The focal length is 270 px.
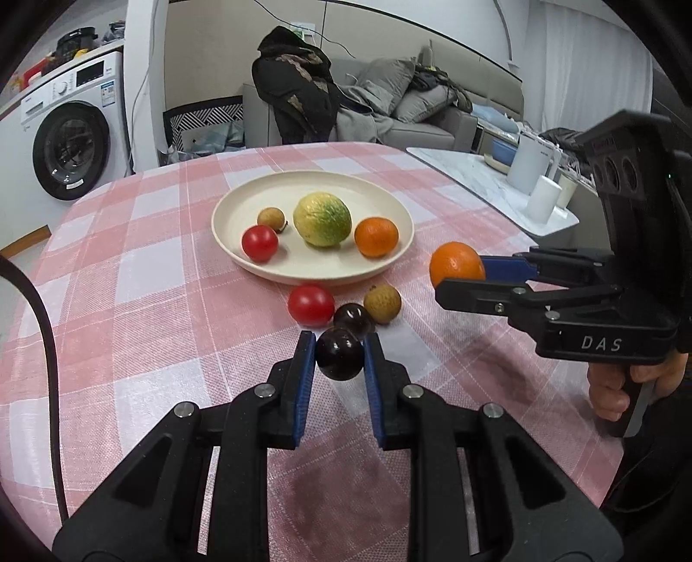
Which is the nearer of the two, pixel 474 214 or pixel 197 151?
pixel 474 214

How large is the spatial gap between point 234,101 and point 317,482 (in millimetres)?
1999

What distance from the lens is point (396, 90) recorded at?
1.306m

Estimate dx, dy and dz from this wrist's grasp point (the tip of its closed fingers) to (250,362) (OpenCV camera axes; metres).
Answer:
(-0.064, 0.029, 0.047)

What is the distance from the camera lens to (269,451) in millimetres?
132

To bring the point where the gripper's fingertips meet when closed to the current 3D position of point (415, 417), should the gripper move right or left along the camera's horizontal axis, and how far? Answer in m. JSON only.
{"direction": "right", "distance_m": 0.023}

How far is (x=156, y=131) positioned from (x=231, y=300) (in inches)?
60.07

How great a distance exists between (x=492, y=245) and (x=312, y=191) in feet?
0.902

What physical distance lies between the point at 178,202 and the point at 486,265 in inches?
15.44

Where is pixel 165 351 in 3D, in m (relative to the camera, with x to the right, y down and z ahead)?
(-0.135, 0.061, 0.170)

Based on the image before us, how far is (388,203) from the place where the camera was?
0.355m

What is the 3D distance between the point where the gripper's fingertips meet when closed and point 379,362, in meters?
0.037

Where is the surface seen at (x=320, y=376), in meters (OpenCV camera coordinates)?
(-0.013, 0.072, 0.178)

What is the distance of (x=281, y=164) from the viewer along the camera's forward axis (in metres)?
0.473

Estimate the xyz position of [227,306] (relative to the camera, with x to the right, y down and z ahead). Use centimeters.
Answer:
(-9.5, 2.8, 21.2)

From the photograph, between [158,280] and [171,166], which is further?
[171,166]

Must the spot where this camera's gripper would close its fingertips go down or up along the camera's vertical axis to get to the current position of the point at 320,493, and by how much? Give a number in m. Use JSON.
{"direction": "down", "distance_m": 0.093}

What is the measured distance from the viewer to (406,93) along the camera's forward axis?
135.6cm

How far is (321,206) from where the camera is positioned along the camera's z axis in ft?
0.814

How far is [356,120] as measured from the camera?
1.149 m

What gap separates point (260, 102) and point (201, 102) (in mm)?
643

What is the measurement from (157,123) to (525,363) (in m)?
1.787

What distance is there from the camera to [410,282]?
0.261 m

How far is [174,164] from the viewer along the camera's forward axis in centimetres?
45.2

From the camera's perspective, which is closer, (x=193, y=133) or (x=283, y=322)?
(x=283, y=322)

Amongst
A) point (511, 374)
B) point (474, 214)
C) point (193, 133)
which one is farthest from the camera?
point (193, 133)

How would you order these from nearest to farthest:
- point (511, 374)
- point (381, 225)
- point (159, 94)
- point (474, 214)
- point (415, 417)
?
point (415, 417) → point (511, 374) → point (381, 225) → point (474, 214) → point (159, 94)
